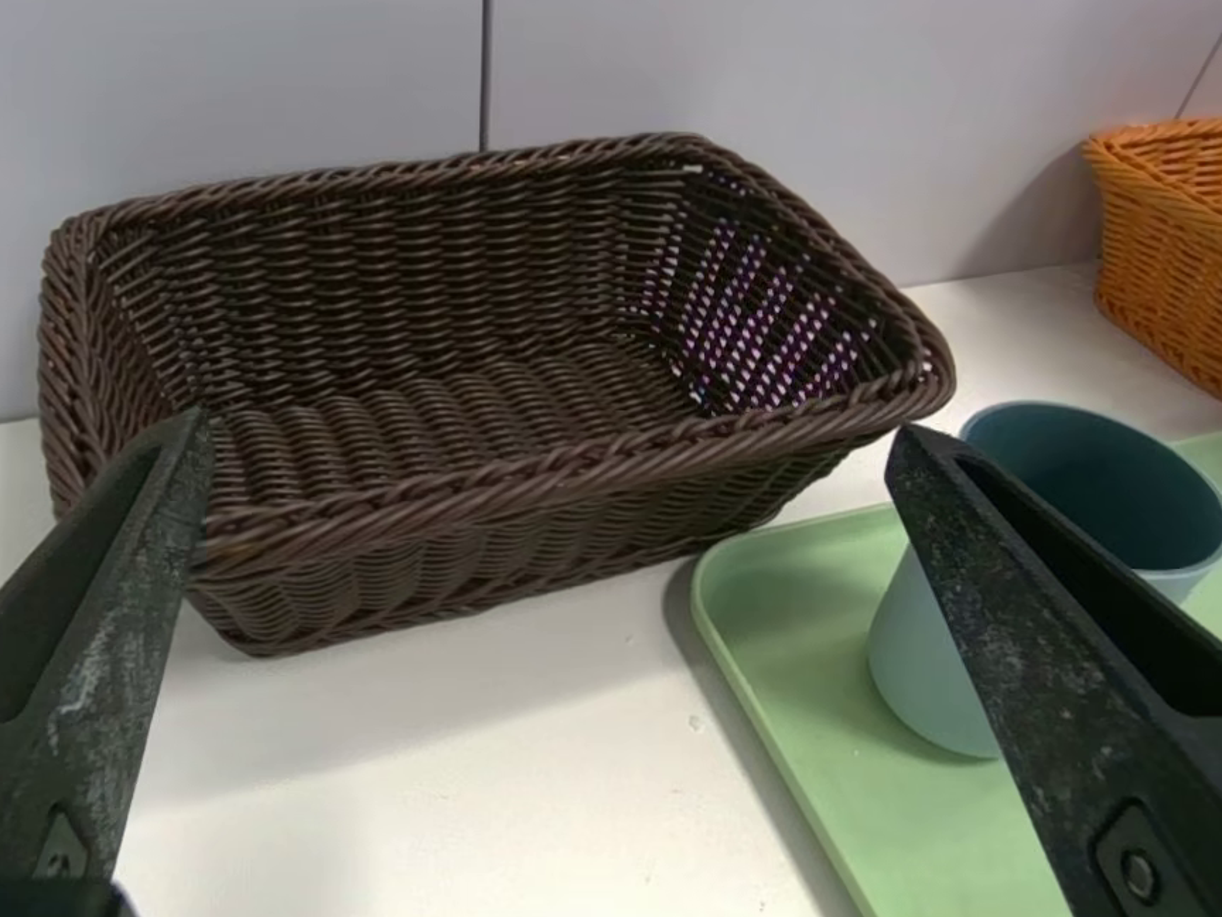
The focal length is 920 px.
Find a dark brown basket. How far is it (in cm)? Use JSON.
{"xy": [480, 382], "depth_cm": 43.5}
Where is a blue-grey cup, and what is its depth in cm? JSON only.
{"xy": [924, 658], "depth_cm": 28.9}
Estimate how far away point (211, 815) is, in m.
0.289
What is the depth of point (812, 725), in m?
0.313
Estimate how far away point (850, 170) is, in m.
0.465
